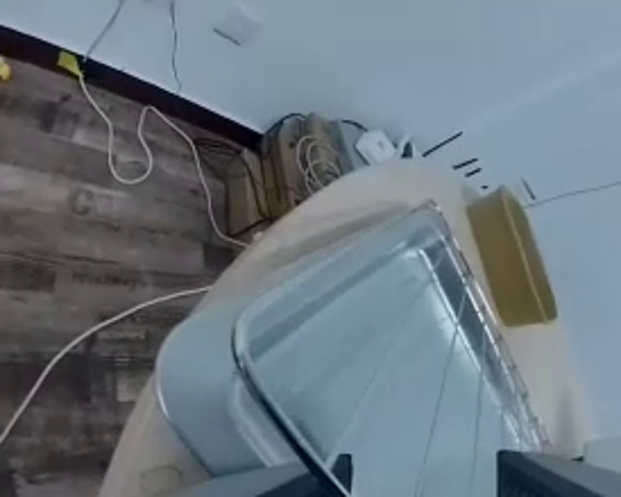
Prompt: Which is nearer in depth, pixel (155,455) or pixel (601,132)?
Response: In the comparison between pixel (155,455) and pixel (601,132), the closer to the camera is pixel (155,455).

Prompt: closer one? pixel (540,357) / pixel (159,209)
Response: Between pixel (159,209) and pixel (540,357), the nearer to the camera turns out to be pixel (540,357).

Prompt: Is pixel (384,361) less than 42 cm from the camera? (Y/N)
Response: Y

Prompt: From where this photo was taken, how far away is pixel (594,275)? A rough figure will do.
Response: The distance between the lens and pixel (594,275) is 120 cm.

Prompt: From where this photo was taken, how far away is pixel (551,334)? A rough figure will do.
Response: Pixel (551,334) has a depth from the camera of 44 cm.

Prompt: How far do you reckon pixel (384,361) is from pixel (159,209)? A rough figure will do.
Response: Pixel (384,361) and pixel (159,209) are 90 cm apart.

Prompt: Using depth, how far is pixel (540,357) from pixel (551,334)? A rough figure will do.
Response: The distance of pixel (540,357) from pixel (551,334) is about 12 cm.

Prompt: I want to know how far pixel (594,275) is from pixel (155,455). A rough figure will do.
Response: Measured point to point, pixel (594,275) and pixel (155,455) are 173 cm apart.

